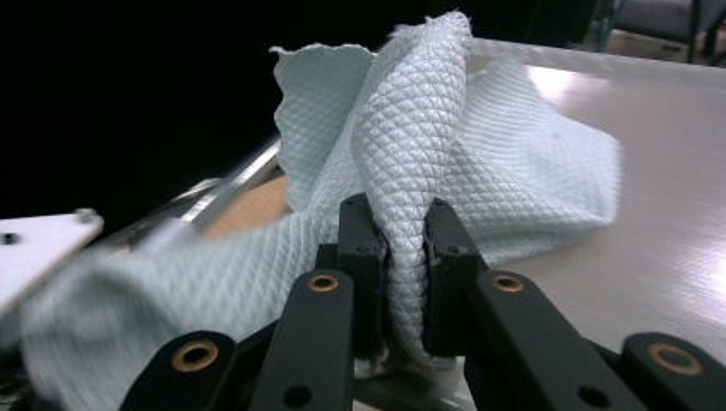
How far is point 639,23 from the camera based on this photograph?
8.968 feet

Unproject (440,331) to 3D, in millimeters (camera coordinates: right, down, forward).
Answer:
(17, 27, 80)

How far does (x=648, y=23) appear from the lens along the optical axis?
106.66 inches

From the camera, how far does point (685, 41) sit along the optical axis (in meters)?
2.68

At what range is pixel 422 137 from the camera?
88 mm

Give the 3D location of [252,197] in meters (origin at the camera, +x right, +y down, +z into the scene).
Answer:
(-0.128, -0.008, 0.434)

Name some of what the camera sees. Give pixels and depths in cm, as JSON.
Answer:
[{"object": "bunched pale-green cloth", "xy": [411, 146], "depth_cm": 8.8}]

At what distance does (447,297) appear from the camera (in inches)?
3.07

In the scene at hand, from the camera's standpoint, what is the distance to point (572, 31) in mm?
1316

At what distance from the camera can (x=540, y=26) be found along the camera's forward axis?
128.3 cm

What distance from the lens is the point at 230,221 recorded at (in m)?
0.40
